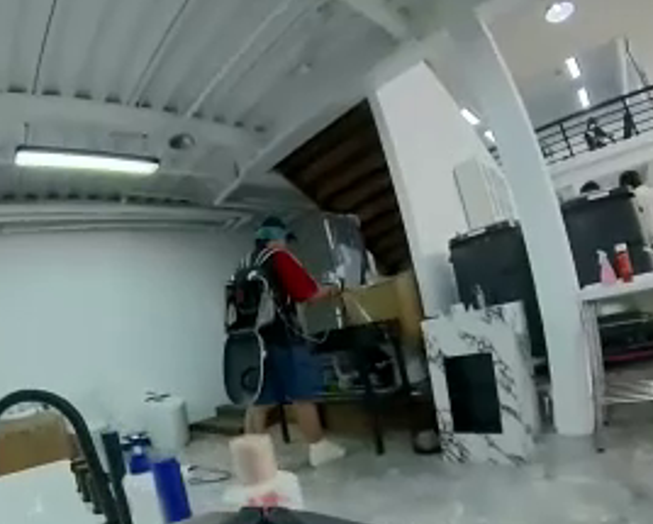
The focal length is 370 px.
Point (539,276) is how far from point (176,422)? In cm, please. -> 336.1cm.
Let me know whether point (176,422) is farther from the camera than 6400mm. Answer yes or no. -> No.
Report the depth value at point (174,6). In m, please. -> 1.989m.
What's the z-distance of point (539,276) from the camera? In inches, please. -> 81.9in.
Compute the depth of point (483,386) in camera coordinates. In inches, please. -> 72.4in.
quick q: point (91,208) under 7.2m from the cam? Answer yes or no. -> Yes.
